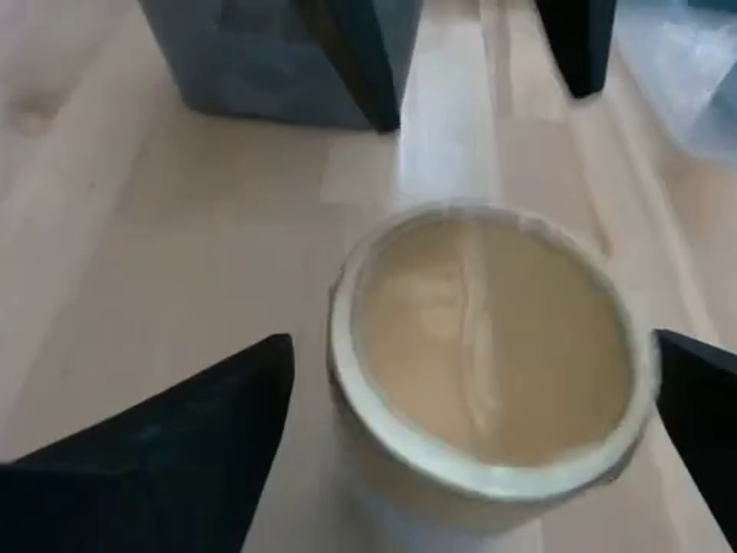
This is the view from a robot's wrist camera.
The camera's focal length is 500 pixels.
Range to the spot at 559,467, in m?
About 0.070 meters
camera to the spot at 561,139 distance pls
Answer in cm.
About 28.9 centimeters
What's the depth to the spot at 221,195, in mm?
About 251 millimeters
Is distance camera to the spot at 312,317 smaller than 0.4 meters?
Yep
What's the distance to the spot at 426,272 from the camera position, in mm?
About 101 millimeters
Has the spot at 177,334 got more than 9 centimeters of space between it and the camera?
Yep
